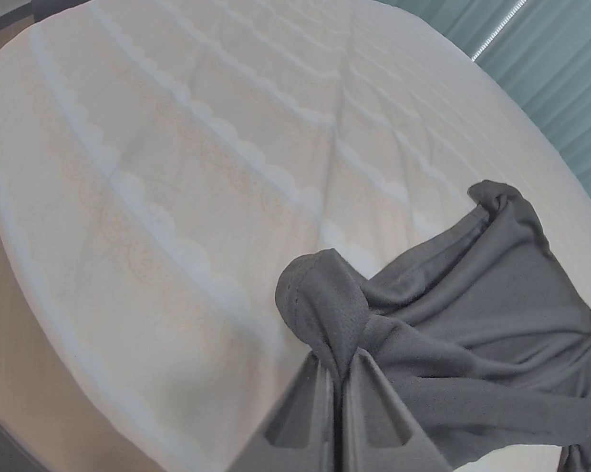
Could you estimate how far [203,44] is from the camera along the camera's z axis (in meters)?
0.212

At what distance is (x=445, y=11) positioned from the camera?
901 millimetres

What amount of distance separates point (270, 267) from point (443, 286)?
124mm

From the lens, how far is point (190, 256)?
0.130 meters

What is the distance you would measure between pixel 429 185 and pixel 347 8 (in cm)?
52.0

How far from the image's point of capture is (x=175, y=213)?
137 mm

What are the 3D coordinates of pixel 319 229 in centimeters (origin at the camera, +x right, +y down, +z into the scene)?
(1.6, -0.4, 15.9)

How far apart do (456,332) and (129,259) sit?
21.0 cm

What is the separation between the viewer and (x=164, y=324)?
114mm

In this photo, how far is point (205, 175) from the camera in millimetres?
152

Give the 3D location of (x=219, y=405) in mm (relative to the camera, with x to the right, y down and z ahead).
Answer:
(-39, 81, 105)

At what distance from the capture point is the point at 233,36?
0.233 m

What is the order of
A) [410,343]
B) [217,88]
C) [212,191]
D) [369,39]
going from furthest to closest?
[369,39] > [217,88] > [212,191] > [410,343]

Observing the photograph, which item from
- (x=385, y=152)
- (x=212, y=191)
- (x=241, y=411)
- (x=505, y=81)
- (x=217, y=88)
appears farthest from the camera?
(x=505, y=81)

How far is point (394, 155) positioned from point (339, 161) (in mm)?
66

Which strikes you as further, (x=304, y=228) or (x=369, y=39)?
(x=369, y=39)

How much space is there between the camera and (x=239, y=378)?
11.2 centimetres

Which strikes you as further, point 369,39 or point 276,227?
point 369,39

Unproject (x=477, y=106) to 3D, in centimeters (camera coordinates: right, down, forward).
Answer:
(39.9, -29.2, 41.6)

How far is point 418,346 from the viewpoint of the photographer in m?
0.129

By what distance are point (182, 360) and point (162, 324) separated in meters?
0.020

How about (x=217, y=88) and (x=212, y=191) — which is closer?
(x=212, y=191)

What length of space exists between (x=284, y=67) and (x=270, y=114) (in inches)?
3.45
